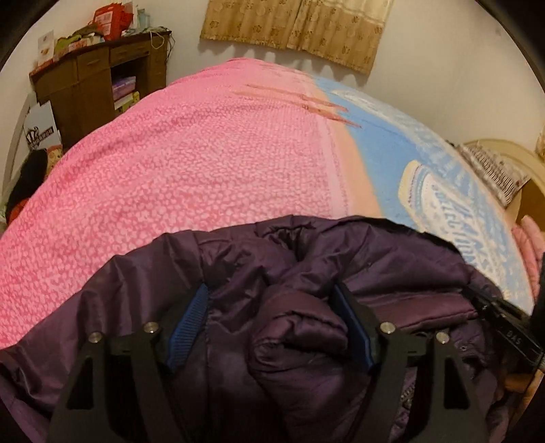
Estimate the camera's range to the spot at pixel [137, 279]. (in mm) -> 95 mm
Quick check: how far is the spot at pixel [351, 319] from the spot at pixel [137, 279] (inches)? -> 4.3 in
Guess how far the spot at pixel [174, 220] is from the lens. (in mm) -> 136 mm
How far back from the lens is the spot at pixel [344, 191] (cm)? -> 19.5 cm
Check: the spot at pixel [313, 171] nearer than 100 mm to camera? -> No
